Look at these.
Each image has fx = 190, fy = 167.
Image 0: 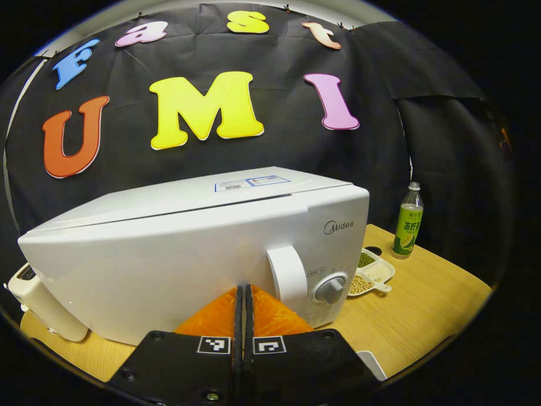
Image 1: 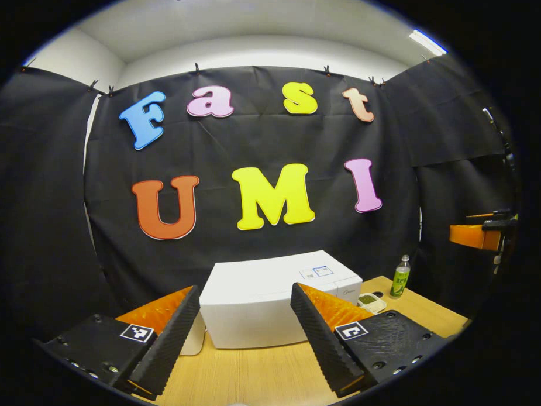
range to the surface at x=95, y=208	53.4cm
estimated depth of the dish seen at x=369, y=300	53.7cm
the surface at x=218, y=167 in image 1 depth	73.1cm
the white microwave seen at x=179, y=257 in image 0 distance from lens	11.4cm
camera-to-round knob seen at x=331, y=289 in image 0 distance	16.3cm
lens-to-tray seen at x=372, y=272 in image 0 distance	33.1cm
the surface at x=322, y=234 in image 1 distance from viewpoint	80.2cm
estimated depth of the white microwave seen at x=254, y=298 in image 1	34.7cm
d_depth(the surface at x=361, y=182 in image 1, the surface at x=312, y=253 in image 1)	23.8cm
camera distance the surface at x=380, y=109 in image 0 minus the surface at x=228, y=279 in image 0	45.9cm
